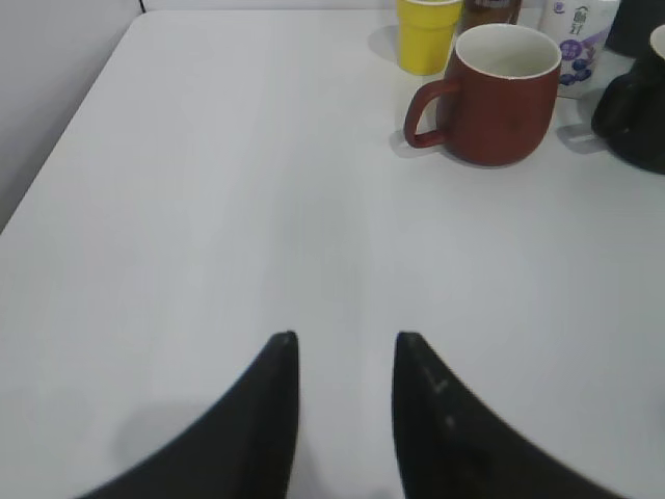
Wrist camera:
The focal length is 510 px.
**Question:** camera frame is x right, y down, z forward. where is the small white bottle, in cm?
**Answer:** (20.4, -17.2, 42.8)

